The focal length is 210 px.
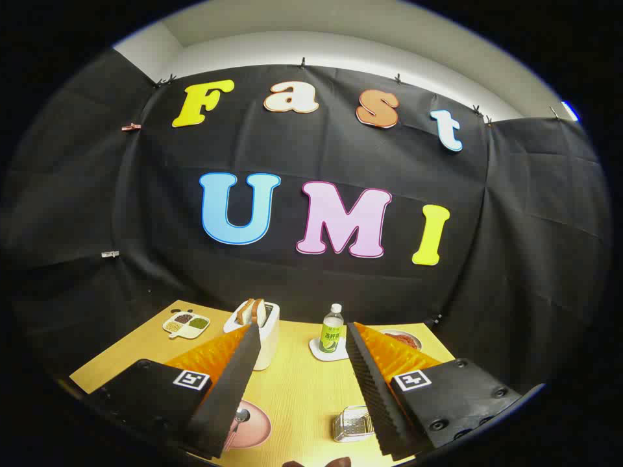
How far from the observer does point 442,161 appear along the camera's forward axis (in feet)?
2.560

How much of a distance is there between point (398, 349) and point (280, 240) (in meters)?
0.723

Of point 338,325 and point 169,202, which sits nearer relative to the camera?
point 338,325

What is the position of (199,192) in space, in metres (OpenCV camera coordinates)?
(-0.447, -0.191, 0.758)

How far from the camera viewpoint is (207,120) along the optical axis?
2.334 ft

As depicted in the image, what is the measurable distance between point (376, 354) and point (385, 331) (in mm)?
730

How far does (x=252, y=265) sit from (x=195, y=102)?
90.9 cm

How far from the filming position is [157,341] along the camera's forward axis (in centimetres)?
47.4

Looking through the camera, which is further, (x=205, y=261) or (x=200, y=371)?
(x=205, y=261)

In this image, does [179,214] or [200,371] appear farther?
[179,214]

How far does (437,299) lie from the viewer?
87.2 cm

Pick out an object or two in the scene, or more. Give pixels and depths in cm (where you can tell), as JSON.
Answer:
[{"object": "green-labelled bottle", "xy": [331, 331], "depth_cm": 55.1}, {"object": "divided snack dish", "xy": [187, 323], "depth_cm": 61.9}, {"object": "wooden table", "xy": [302, 389], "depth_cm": 40.4}, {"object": "wire cutlery holder", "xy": [352, 425]}, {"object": "white toaster", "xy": [265, 331], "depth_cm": 47.5}, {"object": "pink plate", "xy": [252, 428]}]

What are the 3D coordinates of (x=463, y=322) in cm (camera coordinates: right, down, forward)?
(81.1, 52.6, 82.1)

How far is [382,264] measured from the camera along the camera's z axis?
32.56 inches

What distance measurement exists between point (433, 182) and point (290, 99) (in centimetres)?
72.4

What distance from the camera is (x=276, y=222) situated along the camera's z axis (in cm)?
78.7

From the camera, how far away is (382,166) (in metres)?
0.772

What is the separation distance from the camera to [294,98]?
2.331 ft
